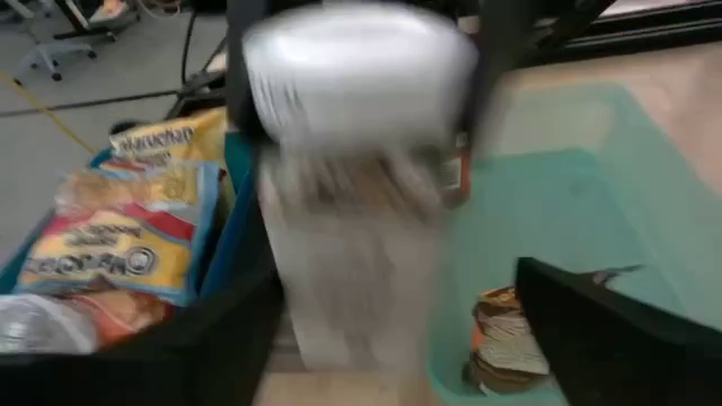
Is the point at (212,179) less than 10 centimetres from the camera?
No.
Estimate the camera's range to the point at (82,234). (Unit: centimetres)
25.8 centimetres.
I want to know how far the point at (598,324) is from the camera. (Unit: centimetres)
7.3 centimetres.
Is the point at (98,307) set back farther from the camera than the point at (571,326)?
Yes.
